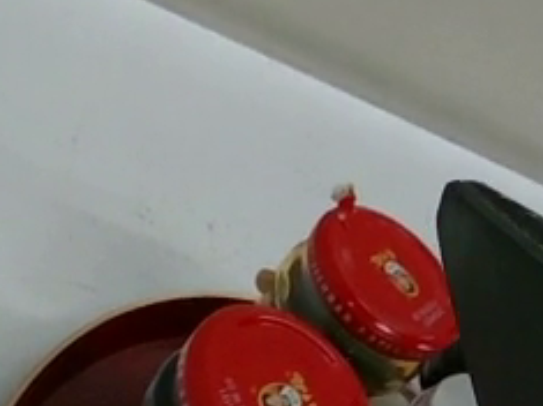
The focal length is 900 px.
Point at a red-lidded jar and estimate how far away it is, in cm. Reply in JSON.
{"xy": [361, 280], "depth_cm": 32.2}
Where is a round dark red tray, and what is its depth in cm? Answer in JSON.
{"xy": [84, 395], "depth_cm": 39.3}
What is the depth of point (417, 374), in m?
0.332
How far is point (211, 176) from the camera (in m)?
0.551
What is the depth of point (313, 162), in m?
0.616
